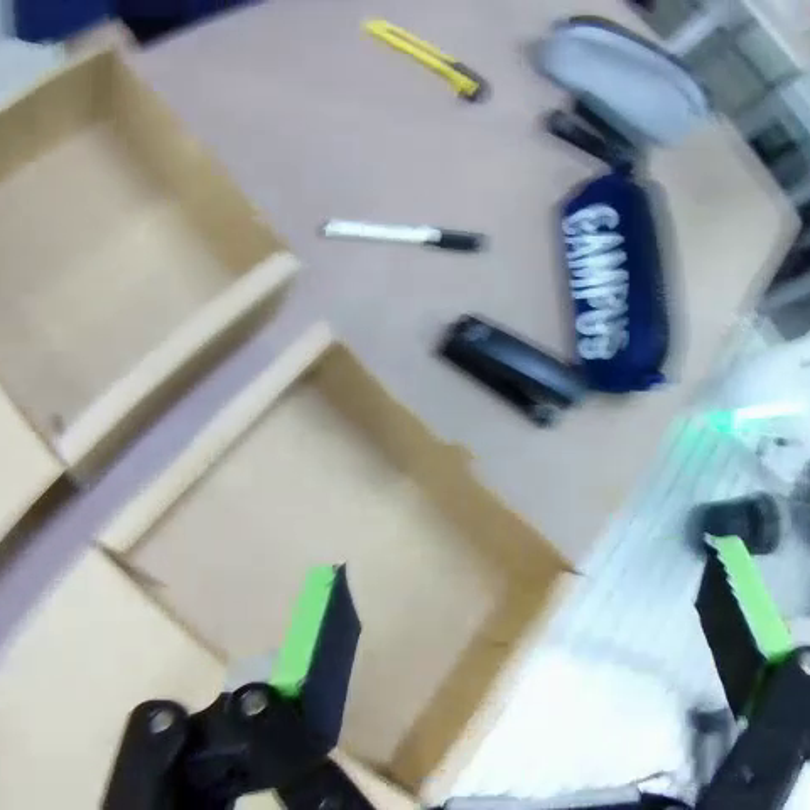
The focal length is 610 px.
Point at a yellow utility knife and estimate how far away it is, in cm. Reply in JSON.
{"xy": [427, 56], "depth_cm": 56.4}
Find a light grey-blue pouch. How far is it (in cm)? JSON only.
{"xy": [621, 76], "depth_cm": 64.9}
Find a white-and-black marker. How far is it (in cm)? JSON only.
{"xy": [402, 237], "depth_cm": 49.7}
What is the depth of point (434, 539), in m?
0.450
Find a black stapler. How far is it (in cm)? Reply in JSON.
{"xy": [503, 368], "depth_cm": 47.5}
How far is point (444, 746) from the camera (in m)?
0.335
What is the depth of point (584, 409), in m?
0.559
